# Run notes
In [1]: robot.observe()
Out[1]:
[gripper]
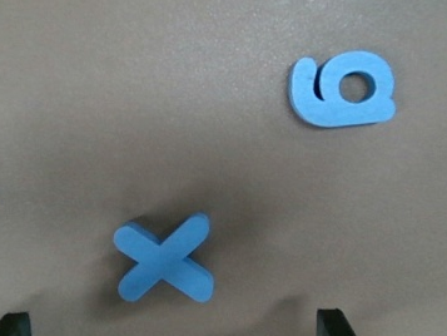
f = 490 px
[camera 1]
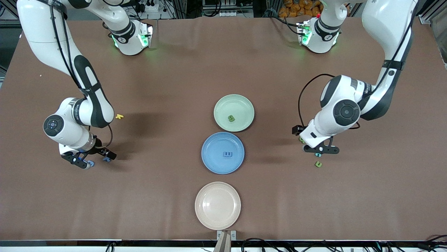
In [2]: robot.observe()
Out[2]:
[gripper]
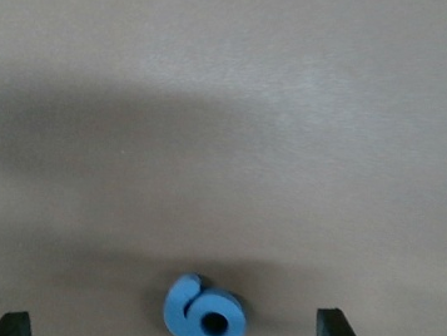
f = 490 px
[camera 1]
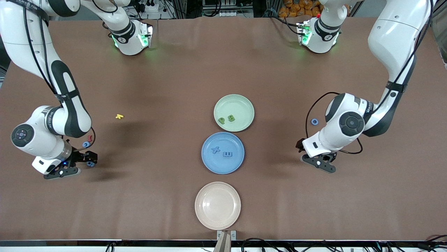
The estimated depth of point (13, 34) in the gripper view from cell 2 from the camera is 0.179 meters.
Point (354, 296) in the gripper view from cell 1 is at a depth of 0.170 meters.
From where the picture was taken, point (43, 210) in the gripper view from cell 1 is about 0.163 meters away.
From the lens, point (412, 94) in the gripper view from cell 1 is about 0.161 meters away.
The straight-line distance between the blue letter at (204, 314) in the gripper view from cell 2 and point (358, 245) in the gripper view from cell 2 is 0.068 meters.
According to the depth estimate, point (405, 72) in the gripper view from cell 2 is 0.192 meters from the camera.
